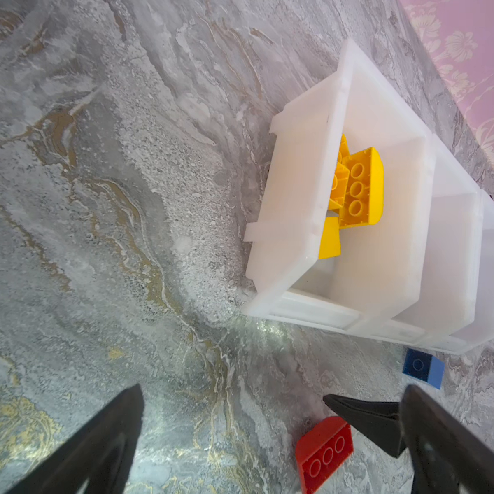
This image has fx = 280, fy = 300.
Does the blue lego at <423, 371> lie left or right of the jaws?
A: left B: right
Answer: B
in gripper-cam coordinates, is the upturned oblong red lego at <325, 453> an up move or a down move?
A: down B: up
Answer: A
If I wanted my jaws lined up with the upturned oblong red lego at <325, 453>, how far would I slide sideways?
A: left 4.8 cm B: right 4.8 cm
Answer: B
Robot, how far forward along the gripper's axis is the blue lego at <423, 371> from your fingertips?
A: 29.5 cm B: 17.9 cm
Answer: B
